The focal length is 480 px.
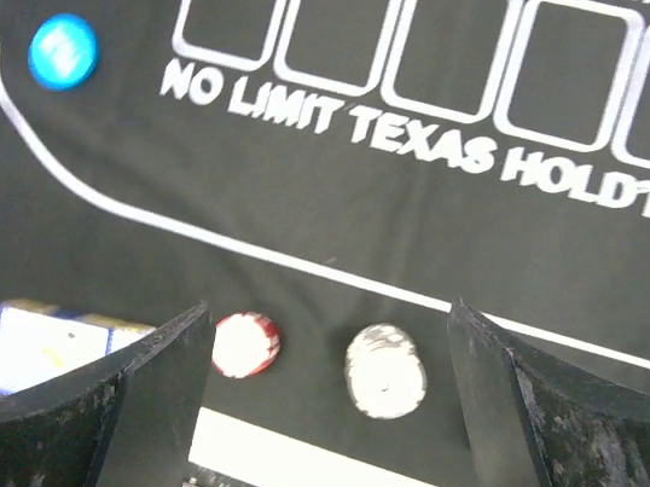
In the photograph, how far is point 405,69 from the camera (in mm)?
324

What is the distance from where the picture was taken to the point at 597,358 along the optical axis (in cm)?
30.2

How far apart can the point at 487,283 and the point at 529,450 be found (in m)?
0.243

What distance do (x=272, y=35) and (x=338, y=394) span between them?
0.257m

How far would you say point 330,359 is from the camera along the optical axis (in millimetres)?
332

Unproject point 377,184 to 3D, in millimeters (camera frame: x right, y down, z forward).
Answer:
(36, -41, 327)

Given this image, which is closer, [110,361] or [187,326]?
[110,361]

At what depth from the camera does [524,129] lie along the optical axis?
310mm

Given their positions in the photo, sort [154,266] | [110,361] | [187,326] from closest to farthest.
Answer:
1. [110,361]
2. [187,326]
3. [154,266]

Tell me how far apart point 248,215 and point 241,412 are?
0.142m

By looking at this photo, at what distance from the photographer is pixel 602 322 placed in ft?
0.989

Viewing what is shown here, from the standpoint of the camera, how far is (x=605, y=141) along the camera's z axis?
0.989ft

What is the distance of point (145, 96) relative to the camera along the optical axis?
1.166 feet

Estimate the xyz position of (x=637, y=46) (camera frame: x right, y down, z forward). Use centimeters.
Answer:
(20.4, -12.9, 29.8)

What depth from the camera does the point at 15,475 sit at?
0.205ft

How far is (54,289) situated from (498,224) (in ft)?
1.080

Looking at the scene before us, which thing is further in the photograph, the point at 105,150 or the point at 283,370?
the point at 105,150

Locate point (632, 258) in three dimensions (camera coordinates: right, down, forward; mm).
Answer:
(202, 9, 298)

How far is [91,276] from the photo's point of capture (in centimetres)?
36.3

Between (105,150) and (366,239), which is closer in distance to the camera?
(366,239)

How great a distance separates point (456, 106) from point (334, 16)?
10.6 centimetres

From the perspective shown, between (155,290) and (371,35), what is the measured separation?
0.238m

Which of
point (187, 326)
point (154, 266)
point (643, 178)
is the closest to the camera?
point (187, 326)
